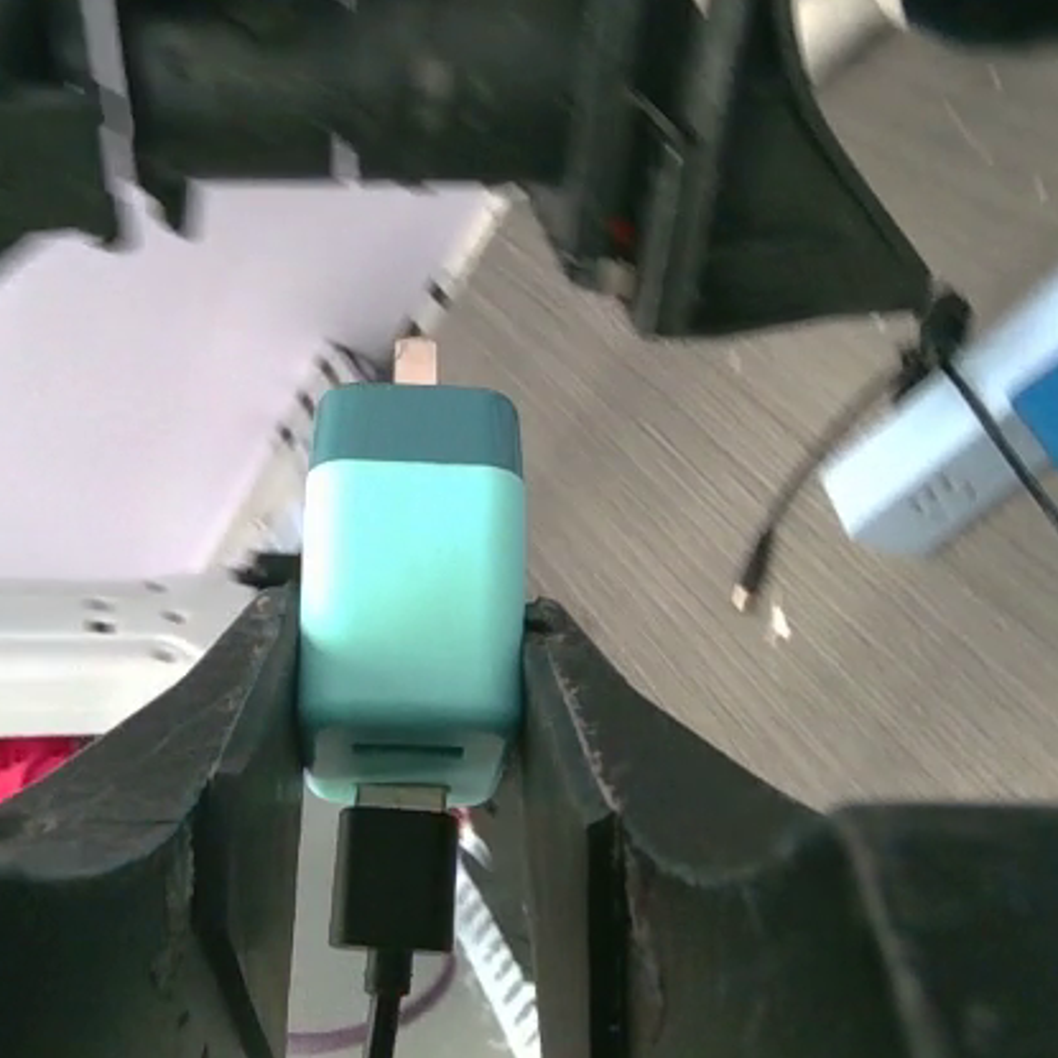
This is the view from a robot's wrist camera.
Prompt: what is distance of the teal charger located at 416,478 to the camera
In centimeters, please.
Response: 13.2

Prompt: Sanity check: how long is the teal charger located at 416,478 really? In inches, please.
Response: 1.9

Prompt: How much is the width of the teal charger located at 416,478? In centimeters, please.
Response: 2.6

